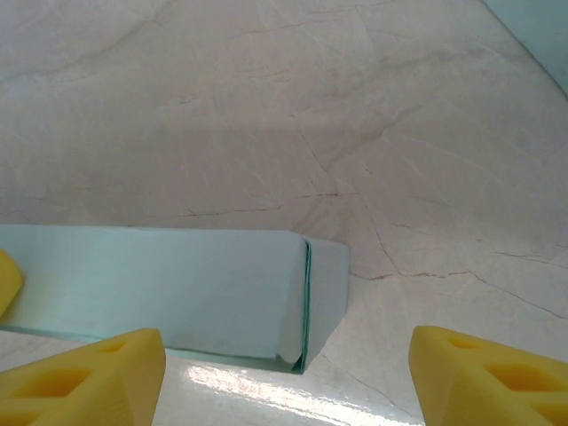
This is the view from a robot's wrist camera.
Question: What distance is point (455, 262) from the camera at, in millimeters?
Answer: 186

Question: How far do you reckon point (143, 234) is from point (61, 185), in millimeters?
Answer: 198

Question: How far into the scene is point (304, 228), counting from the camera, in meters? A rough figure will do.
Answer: 0.21

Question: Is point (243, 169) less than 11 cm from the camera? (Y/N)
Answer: N

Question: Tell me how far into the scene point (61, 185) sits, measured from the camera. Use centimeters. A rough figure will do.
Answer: 27

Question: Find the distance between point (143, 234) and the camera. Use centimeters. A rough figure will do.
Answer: 12

